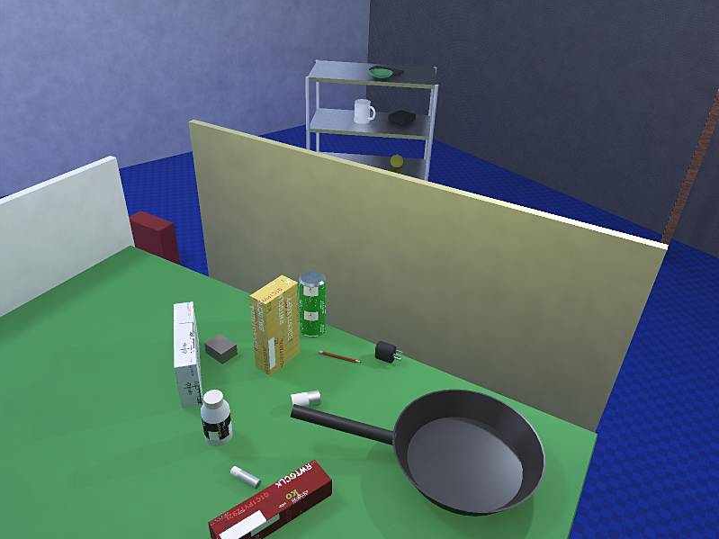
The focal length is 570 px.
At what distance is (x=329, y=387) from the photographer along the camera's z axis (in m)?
1.062

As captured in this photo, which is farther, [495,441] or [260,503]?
[495,441]

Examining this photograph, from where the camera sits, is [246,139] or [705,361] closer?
[246,139]

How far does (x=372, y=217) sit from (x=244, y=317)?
0.382m

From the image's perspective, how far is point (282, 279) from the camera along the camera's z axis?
3.437ft

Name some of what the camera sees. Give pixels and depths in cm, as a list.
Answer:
- battery (246,477): 87.9 cm
- box (275,324): 103.2 cm
- bottle (216,418): 90.7 cm

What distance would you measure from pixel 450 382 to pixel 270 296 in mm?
377

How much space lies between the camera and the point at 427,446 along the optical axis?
95.2 cm

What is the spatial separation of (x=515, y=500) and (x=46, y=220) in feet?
3.507

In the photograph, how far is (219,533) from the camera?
77.7 centimetres

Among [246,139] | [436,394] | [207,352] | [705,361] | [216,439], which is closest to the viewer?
[216,439]

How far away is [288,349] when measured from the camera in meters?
1.098

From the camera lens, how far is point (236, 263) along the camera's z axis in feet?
5.561

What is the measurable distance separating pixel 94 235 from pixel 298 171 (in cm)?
50.1

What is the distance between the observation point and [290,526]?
2.718 feet

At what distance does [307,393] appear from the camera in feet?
3.319

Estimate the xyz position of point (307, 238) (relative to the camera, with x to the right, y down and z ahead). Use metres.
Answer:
(-0.137, -0.080, 1.501)

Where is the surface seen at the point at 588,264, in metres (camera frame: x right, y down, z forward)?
(0.457, -0.011, 1.142)
